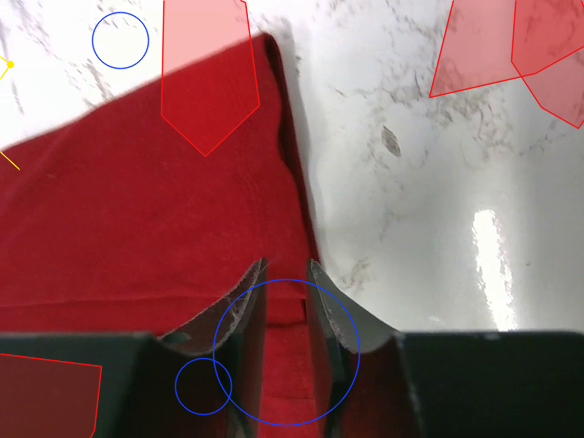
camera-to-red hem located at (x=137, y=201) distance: 21 cm
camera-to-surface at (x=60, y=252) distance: 24 cm
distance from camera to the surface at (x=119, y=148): 20 cm
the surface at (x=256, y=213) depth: 18 cm
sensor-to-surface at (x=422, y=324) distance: 16 cm
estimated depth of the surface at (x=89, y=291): 23 cm
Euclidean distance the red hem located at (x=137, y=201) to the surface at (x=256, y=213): 8 cm
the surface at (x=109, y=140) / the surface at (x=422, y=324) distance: 19 cm
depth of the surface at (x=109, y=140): 20 cm
